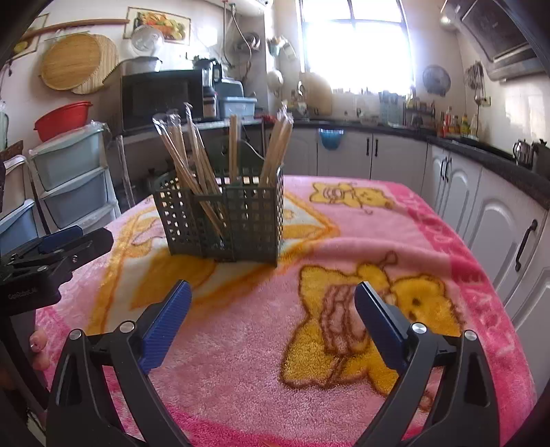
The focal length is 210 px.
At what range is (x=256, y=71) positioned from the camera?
158.9 centimetres

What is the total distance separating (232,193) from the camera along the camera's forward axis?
0.244m

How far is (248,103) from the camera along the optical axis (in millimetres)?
1395

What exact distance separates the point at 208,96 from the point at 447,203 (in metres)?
1.423

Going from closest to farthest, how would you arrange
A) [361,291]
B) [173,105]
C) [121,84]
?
1. [361,291]
2. [121,84]
3. [173,105]

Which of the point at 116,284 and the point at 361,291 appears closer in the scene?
the point at 361,291

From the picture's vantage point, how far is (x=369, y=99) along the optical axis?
1560 mm

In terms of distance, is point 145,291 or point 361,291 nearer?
point 361,291

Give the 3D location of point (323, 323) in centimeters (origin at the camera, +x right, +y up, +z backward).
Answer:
(5.1, -9.7, -19.0)

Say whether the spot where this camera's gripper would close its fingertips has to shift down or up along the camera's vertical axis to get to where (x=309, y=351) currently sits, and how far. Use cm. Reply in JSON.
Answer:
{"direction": "down", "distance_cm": 7.5}

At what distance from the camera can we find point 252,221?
257mm

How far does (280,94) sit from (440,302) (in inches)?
87.56

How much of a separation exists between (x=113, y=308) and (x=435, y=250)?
483 millimetres

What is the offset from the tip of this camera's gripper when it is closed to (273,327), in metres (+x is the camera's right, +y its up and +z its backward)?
(-0.001, -0.063, -0.062)

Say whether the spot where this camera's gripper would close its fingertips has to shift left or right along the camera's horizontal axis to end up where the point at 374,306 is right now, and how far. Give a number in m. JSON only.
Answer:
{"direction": "right", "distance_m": 0.047}

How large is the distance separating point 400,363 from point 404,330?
14mm

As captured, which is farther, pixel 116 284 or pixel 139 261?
pixel 139 261

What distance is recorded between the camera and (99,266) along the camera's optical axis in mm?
276

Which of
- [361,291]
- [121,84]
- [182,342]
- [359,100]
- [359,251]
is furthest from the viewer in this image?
[359,100]

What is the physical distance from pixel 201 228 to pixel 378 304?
243 mm

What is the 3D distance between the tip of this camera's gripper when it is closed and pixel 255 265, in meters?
0.154

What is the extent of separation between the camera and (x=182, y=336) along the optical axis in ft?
0.583

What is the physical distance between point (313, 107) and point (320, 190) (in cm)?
166.2

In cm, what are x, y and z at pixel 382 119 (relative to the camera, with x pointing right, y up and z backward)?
(98.9, 96.4, -154.9)

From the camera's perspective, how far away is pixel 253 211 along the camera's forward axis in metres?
0.250

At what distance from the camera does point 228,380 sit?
139 mm

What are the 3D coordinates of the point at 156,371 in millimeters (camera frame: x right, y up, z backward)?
(-107, -133, -138)
